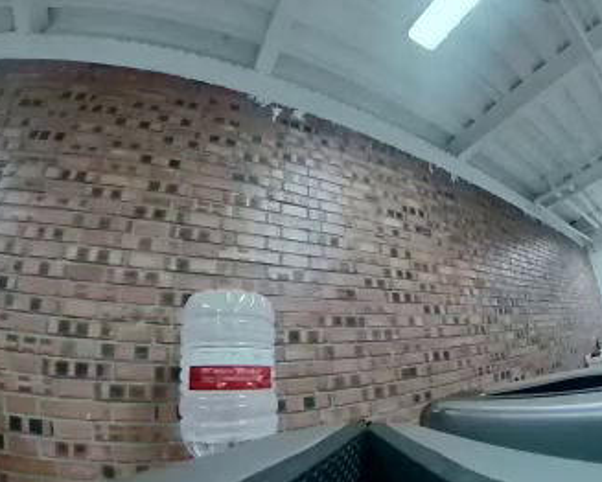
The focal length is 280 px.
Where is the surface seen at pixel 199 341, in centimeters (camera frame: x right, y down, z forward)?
(-24.7, 23.1, 64.1)

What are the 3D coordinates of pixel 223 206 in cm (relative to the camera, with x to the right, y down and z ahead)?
(-32.6, -14.4, 120.0)

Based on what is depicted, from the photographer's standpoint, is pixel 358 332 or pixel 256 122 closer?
pixel 358 332

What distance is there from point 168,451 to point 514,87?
9.146ft

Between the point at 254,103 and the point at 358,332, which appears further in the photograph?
the point at 254,103

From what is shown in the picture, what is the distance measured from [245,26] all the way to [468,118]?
5.638 ft

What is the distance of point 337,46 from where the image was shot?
1.544 m

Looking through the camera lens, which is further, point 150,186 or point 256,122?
point 256,122

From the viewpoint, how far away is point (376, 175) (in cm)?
173.0

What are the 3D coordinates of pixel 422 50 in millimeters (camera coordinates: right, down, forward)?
(692, -1234, 1483)

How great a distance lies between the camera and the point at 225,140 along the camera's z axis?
55.14 inches

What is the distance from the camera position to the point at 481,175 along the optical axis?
221.9cm

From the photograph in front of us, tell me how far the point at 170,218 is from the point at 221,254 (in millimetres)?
249

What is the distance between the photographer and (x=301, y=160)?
153.0 cm

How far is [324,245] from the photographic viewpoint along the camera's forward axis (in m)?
1.288

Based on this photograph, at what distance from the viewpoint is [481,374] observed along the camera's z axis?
1212 mm

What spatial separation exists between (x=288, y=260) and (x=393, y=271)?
0.560 meters

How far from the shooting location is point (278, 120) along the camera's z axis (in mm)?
1646

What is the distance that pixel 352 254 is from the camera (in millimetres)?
1321

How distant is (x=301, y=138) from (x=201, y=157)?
23.77 inches

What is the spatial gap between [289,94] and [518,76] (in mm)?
1627
